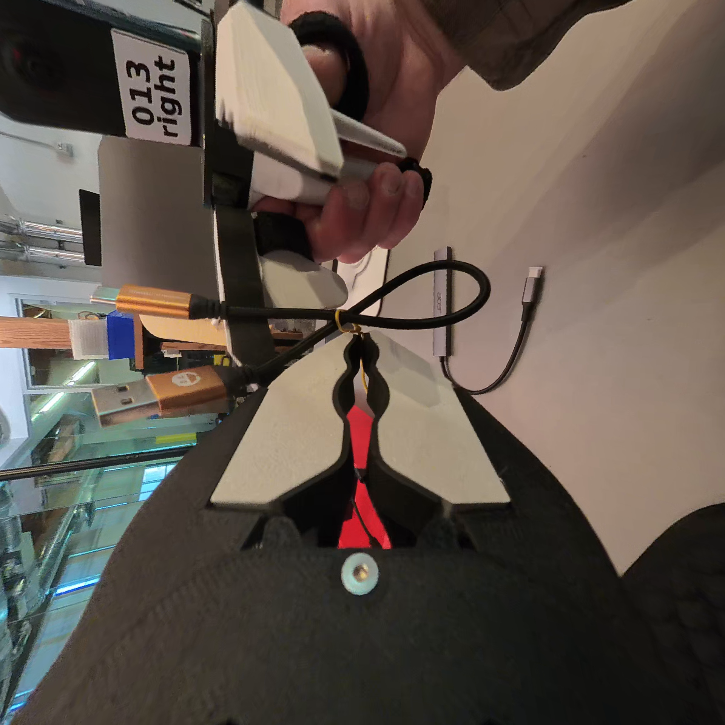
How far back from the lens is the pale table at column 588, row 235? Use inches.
8.8

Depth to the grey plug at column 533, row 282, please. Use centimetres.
25.2

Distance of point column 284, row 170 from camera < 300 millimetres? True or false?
true

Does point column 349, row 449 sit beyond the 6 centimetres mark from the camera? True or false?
true

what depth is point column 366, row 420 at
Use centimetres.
45.8

